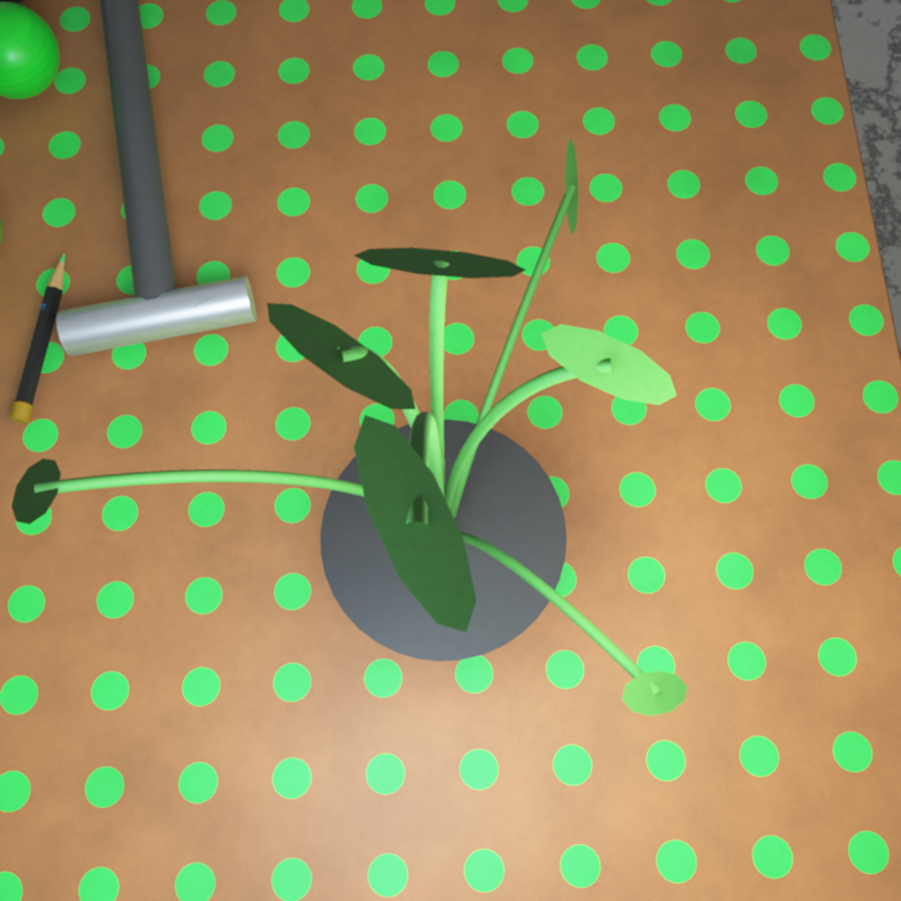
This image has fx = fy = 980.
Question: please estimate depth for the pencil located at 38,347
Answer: 577 mm

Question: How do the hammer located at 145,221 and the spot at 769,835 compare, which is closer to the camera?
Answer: the spot at 769,835

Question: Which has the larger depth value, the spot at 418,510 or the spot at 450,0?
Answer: the spot at 450,0

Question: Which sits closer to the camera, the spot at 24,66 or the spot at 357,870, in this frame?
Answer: the spot at 357,870

